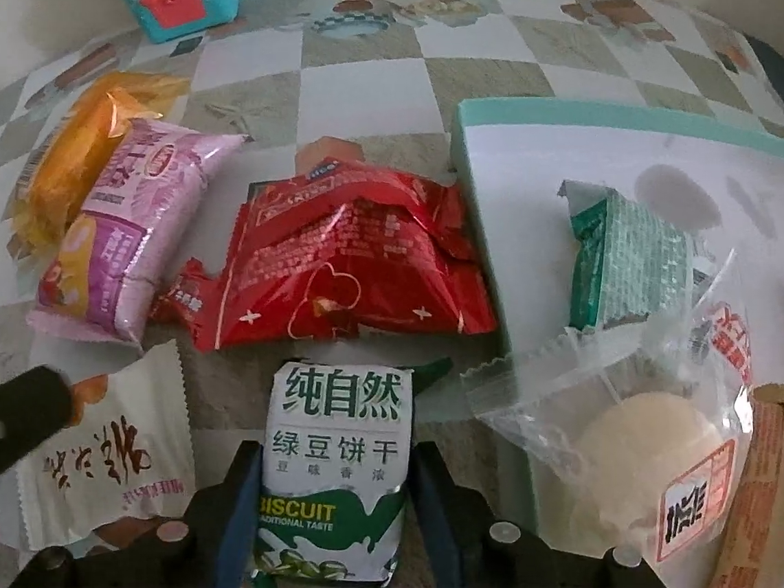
Operator: Length of the straight line joining the pink pack at (134, 240) and the green-and-white biscuit pack at (334, 475)? (in millimetres)
Robot: 105
Operator: checking depth order, the green pack at (629, 262) or the pink pack at (134, 240) nearer the camera?
Robot: green pack
Operator: How wide do my fingers need to spread to hold the green-and-white biscuit pack at (334, 475)? (in millimetres)
Robot: 38
Operator: Is the green-and-white biscuit pack at (334, 475) farther from the camera than the orange pack at (77, 159), or is it the other way around?
Robot: orange pack
